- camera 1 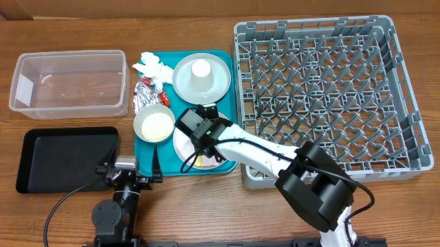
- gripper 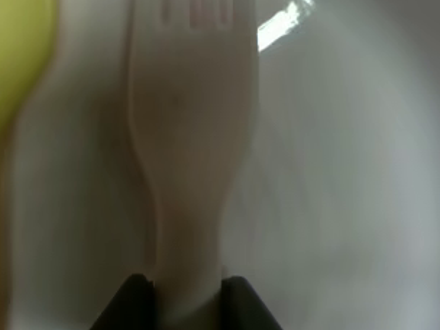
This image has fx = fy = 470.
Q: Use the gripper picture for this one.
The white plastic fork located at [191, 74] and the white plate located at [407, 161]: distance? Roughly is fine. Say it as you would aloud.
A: two inches
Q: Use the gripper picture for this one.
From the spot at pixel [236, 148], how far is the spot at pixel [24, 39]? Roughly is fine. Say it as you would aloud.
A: two inches
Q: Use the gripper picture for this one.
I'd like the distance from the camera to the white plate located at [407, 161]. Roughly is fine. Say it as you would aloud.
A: four inches
